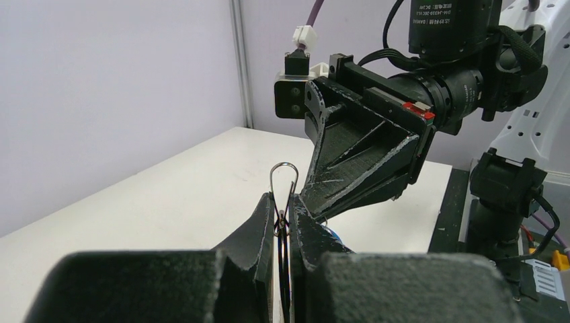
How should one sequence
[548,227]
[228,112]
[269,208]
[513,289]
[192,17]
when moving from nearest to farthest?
[269,208], [513,289], [548,227], [192,17], [228,112]

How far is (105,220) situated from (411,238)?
59.8 cm

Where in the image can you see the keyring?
[283,176]

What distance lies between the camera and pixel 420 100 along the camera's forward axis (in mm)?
206

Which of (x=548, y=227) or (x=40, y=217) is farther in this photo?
(x=40, y=217)

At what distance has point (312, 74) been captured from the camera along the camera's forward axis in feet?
0.912

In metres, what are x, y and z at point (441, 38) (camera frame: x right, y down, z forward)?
(0.118, -0.096, 0.222)

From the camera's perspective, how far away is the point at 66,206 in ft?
2.141

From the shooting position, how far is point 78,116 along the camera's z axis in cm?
62.7

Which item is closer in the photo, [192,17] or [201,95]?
[192,17]

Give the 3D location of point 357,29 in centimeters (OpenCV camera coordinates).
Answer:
(17.9, -34.5, 74.7)

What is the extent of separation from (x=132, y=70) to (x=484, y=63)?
72.0 cm

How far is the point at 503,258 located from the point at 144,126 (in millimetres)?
810

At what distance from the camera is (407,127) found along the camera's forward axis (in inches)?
7.21

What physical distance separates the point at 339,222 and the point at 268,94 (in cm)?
57.4

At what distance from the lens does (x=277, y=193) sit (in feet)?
2.133

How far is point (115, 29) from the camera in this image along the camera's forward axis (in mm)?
643

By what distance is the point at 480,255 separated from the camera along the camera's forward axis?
17.69 inches
